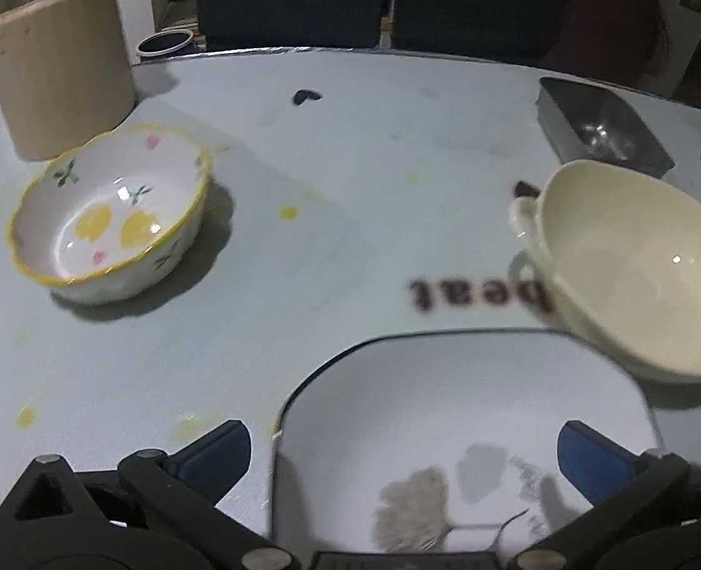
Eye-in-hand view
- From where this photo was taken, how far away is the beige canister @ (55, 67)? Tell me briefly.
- The beige canister @ (55, 67) lies at roughly 0.309 m from the camera.
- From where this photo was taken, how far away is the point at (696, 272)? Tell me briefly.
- The point at (696, 272) lies at roughly 0.280 m from the camera.
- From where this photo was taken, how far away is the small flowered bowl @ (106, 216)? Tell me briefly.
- The small flowered bowl @ (106, 216) lies at roughly 0.306 m from the camera.
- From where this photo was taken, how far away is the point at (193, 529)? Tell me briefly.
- The point at (193, 529) lies at roughly 0.068 m from the camera.
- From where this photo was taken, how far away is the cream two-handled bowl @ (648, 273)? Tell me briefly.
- The cream two-handled bowl @ (648, 273) lies at roughly 0.299 m from the camera.
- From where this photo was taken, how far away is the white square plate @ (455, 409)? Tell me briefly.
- The white square plate @ (455, 409) lies at roughly 0.233 m from the camera.
